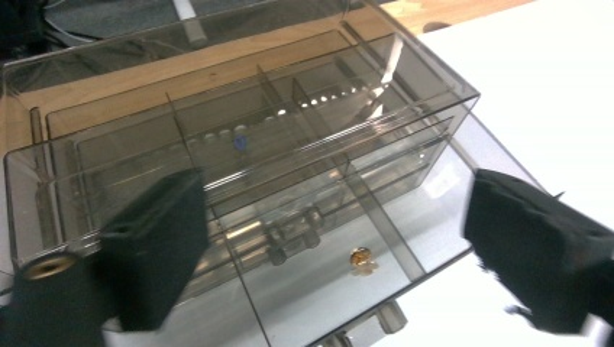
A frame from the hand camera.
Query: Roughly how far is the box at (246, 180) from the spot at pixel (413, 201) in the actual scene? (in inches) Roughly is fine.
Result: roughly 6 in
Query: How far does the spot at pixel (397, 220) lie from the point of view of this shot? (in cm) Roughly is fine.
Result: roughly 25 cm
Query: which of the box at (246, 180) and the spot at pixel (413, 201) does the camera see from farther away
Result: the spot at pixel (413, 201)
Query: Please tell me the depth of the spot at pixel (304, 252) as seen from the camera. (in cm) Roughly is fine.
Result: roughly 23 cm
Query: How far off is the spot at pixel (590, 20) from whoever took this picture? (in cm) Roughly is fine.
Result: roughly 40 cm
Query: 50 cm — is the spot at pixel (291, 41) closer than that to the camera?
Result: yes
